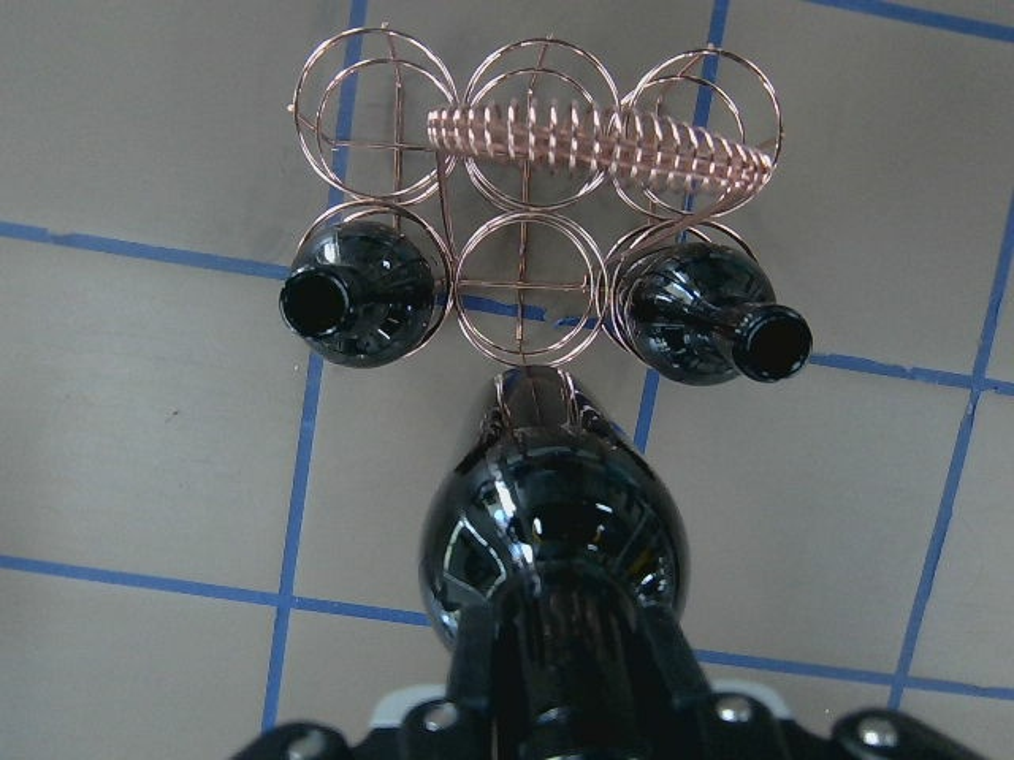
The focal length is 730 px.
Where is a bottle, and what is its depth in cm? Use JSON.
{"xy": [357, 300], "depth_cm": 26.3}
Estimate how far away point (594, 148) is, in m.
0.192
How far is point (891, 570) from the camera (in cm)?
55.6
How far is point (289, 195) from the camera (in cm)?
49.8
